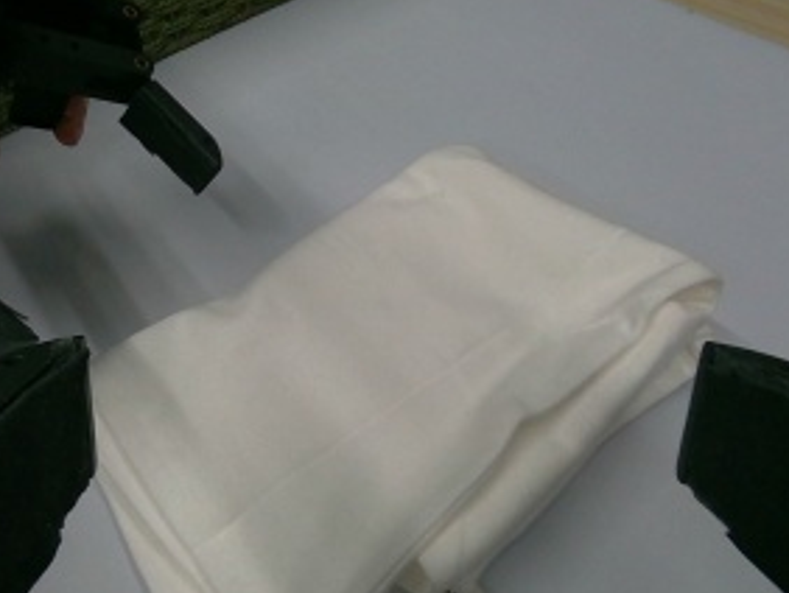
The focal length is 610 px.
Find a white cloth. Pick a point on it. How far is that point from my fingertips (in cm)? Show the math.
Where the fingertips would meet: pixel (371, 345), depth ≈ 11.2 cm
White cloth: pixel (351, 415), depth ≈ 20.4 cm
Ahead = object depth - fingertip depth = 20.4 - 11.2 = 9.2 cm
Right of the fingertips ≈ 0.0 cm
Down from the fingertips ≈ 2.9 cm
Distance = √(ahead² + right² + down²) = √(9.2² + 0.0² + 2.9²) = 9.6 cm
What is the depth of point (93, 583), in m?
0.203
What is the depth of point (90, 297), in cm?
27.5
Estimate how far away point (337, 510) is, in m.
0.185
